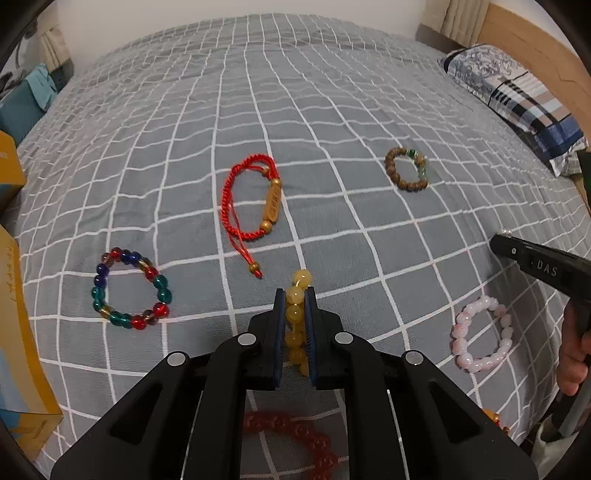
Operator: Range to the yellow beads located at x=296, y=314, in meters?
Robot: Roughly 0.11 m.
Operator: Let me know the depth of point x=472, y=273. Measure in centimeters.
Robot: Looks like 15 cm.
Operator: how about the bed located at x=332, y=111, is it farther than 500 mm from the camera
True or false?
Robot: False
